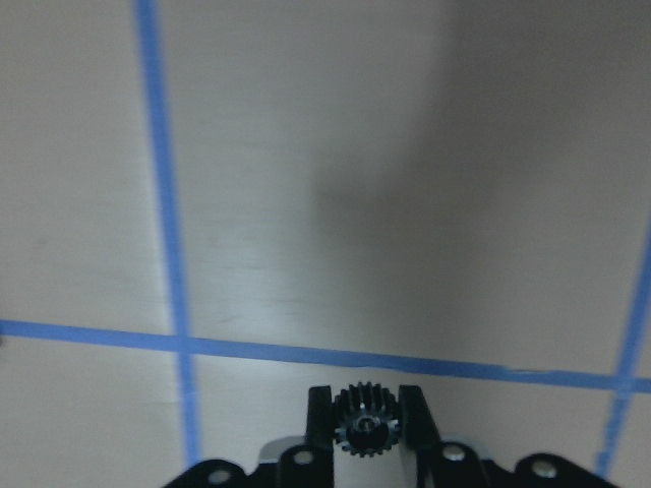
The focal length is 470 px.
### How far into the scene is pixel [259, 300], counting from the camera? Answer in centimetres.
24.7 cm

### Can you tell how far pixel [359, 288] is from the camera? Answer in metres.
0.244 m

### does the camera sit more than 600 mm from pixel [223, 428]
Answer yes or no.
no

